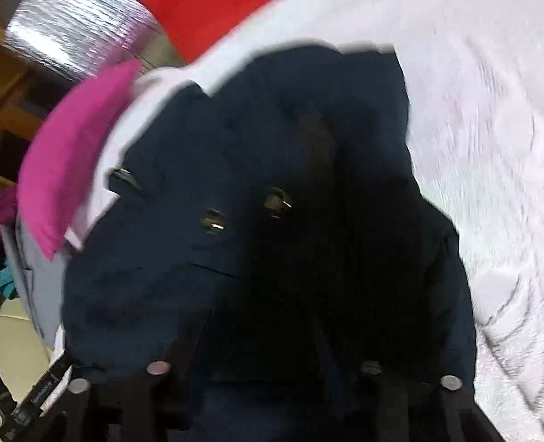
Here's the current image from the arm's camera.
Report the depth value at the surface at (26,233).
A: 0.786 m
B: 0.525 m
B: 0.525 m

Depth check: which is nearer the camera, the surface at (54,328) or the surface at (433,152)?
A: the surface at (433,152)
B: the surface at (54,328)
A: the surface at (433,152)

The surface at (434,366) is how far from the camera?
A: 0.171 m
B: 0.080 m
B: 0.080 m

